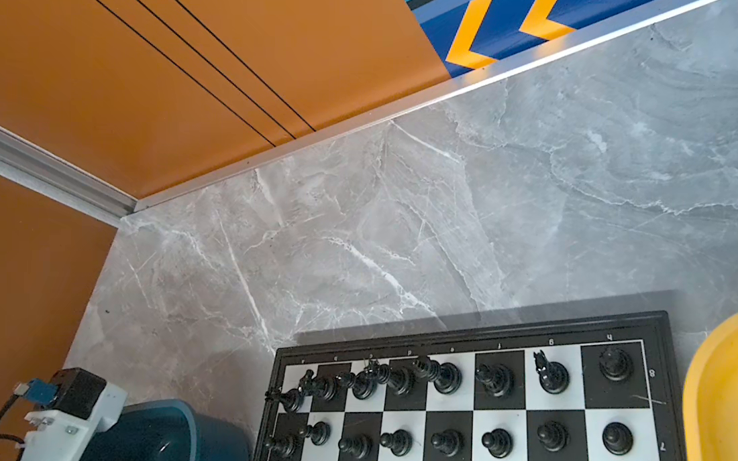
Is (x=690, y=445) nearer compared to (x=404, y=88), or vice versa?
(x=690, y=445)

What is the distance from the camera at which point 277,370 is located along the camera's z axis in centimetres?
41.0

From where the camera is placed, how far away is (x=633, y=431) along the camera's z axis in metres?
0.225

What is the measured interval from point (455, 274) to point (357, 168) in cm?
18.3

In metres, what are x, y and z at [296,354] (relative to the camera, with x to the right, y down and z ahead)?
(-0.059, 0.100, 0.405)

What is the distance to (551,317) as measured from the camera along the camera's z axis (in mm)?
299

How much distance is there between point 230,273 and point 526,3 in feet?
1.371

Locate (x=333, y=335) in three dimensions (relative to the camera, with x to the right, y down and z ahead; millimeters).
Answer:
(-29, 88, 417)

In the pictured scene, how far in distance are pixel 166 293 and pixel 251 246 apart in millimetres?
145

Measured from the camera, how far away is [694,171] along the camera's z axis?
278 mm

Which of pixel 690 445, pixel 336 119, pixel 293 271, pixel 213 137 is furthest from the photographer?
pixel 213 137

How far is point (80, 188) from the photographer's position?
78.2cm

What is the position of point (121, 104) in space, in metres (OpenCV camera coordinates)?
(-0.305, -0.149, 0.632)

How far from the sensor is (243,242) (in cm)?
56.3

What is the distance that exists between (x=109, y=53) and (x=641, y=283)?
58.4cm

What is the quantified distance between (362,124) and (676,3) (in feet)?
1.068

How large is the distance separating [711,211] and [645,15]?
0.614ft

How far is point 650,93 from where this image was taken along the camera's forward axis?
0.321 m

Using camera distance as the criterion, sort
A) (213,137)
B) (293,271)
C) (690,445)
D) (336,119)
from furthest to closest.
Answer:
(213,137), (336,119), (293,271), (690,445)

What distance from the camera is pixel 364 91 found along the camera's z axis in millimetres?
540

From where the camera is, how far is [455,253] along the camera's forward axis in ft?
1.221
